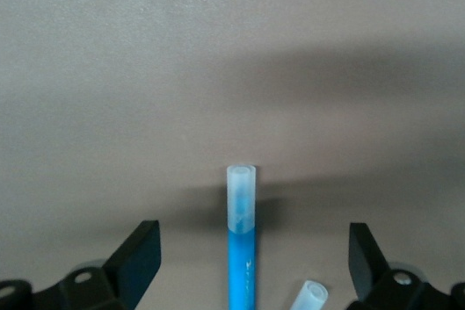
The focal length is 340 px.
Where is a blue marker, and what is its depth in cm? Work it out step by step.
Location: (240, 173)
Edge pixels: (228, 241), (254, 241)
Size in the image = 254 - 228 = 26 px
Physical size: about 1.4 cm
Distance = focal length * physical size / size in the image = 340 * 1.4 / 26 = 18.3 cm
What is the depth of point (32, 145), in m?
0.19
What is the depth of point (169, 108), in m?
0.18
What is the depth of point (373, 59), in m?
0.18
